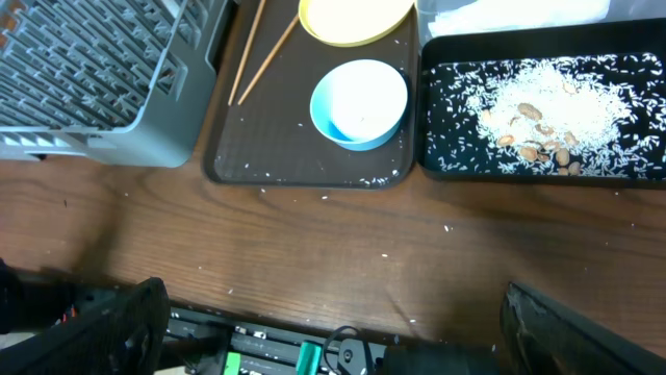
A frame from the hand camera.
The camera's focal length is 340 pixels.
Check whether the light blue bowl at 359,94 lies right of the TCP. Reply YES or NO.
YES

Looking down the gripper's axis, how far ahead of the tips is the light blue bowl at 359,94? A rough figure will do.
39 cm

